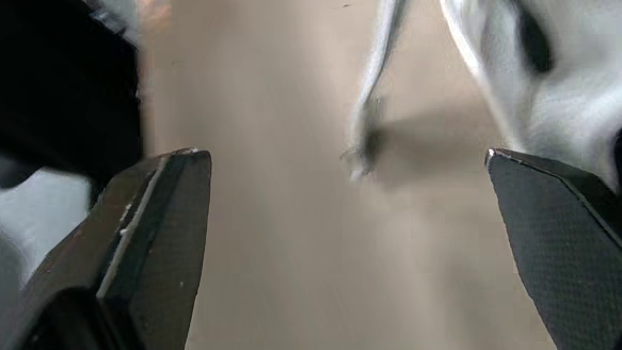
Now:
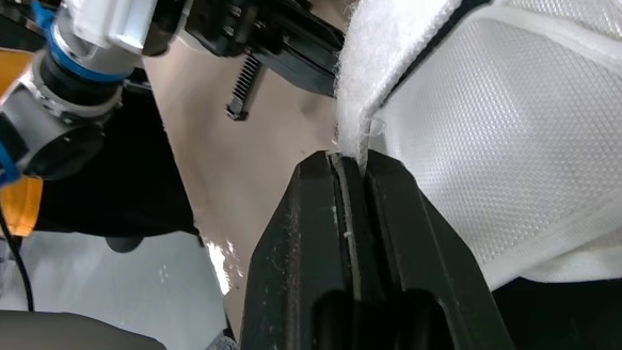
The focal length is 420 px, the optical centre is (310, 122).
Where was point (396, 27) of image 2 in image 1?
moved
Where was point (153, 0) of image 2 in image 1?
out of view
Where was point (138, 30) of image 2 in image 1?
out of view
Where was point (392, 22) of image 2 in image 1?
moved
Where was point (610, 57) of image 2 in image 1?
out of view
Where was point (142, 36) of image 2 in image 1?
out of view
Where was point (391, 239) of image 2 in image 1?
on the gripper
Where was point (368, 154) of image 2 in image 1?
on the gripper
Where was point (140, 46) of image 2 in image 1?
out of view
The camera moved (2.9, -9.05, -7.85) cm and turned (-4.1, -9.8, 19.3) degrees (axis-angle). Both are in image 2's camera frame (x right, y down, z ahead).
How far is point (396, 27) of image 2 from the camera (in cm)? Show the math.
Same point in image 1: it moved, so can't triangulate
Depth ≈ 7.1 cm
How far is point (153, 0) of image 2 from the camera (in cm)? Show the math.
Same point in image 1: out of view, so can't triangulate
Depth ≈ 15.8 cm
